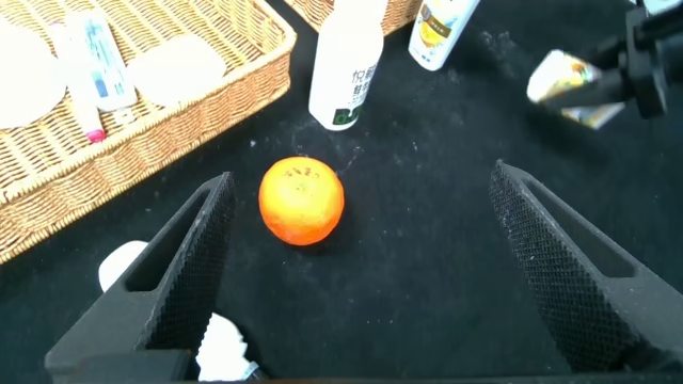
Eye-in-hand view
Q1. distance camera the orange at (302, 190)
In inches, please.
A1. 10.5in

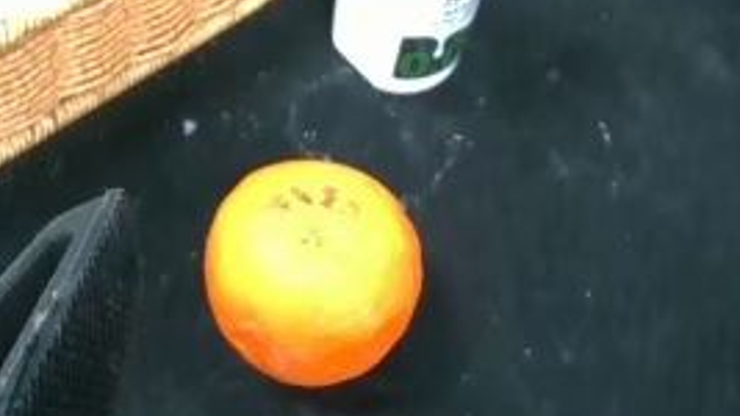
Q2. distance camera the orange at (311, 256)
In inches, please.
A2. 10.7in

